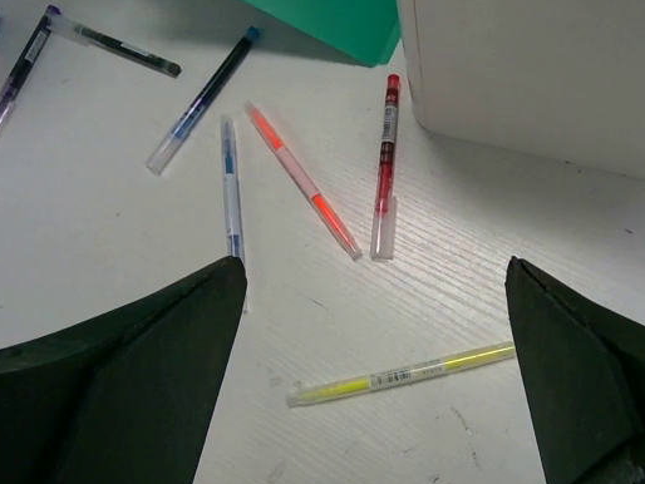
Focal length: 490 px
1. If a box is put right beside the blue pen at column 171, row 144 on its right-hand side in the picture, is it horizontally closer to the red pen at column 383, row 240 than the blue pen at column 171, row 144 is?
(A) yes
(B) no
A
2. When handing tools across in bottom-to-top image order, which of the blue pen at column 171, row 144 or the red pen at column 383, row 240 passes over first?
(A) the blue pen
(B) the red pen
B
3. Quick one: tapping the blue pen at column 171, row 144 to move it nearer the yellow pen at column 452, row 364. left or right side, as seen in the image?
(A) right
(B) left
B
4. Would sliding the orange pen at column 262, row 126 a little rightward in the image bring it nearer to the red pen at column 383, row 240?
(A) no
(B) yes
B
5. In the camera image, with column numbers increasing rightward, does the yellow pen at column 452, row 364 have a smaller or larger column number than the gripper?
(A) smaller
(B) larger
B
